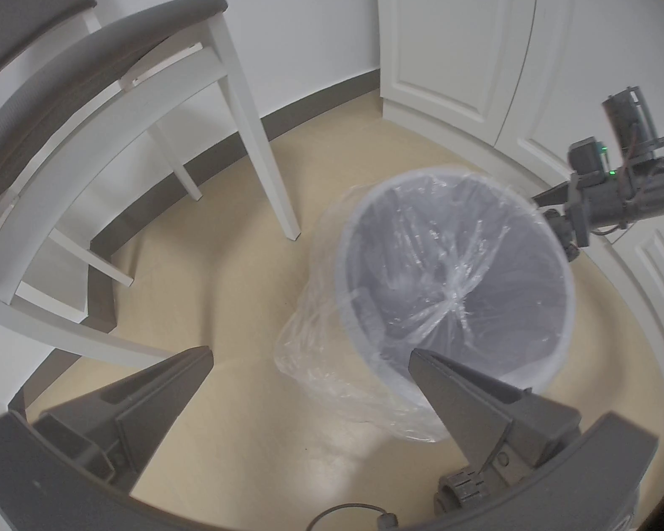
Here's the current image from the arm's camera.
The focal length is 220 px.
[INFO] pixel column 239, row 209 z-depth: 54.0 cm
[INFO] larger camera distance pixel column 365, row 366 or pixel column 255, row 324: pixel column 255, row 324
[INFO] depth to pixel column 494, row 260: 22.8 cm
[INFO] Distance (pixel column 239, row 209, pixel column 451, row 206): 50.2 cm
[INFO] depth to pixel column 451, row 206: 23.2 cm
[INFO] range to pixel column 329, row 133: 66.9 cm
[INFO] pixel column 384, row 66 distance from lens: 50.6 cm
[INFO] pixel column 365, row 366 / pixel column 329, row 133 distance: 73.8 cm
